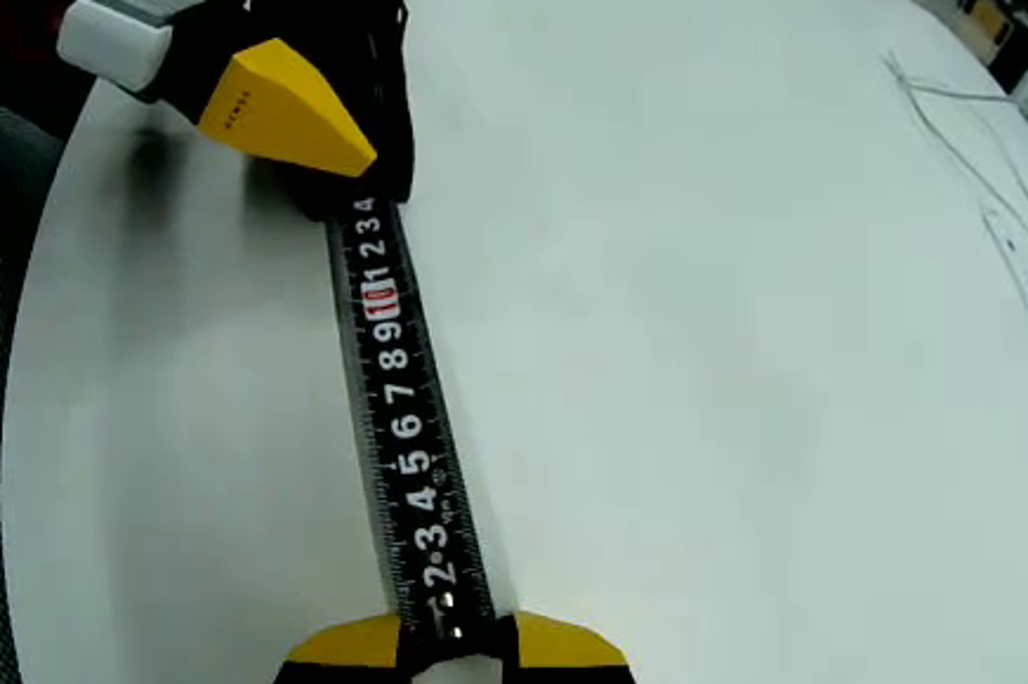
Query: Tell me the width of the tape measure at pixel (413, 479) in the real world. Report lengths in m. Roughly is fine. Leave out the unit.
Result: 0.02
